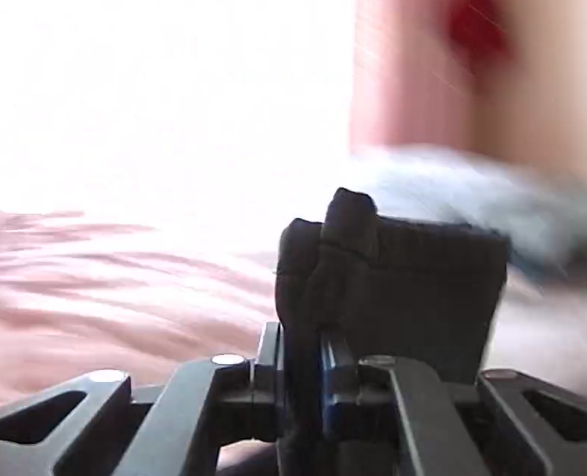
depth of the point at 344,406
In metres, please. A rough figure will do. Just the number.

0.10

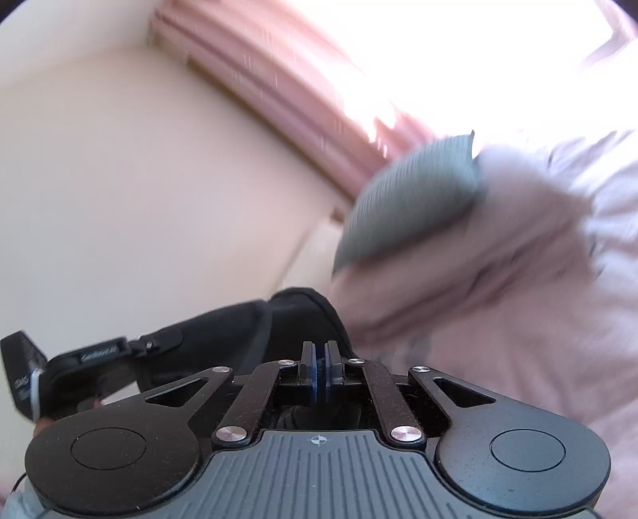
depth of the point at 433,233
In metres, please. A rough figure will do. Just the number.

0.57

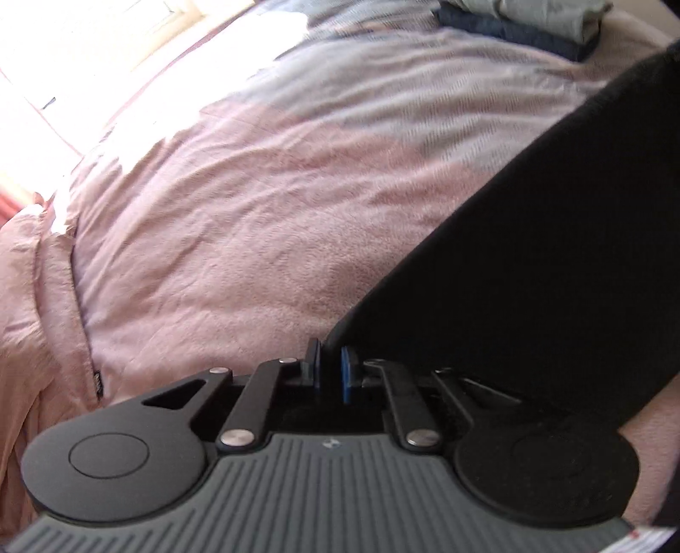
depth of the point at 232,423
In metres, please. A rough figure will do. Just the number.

0.06

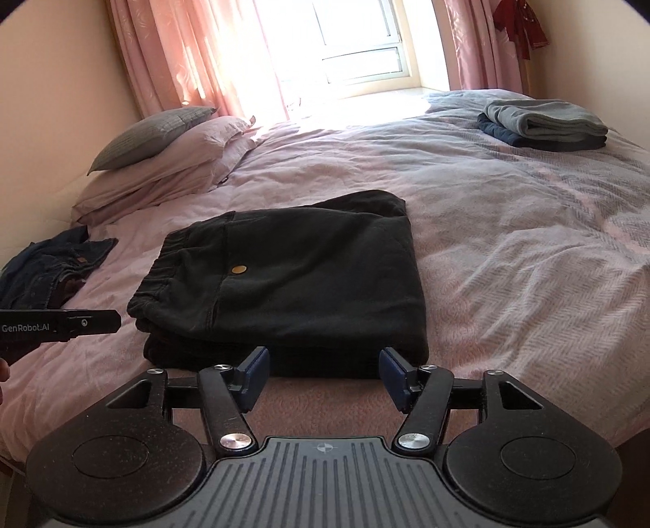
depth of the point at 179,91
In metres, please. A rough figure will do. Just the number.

1.63

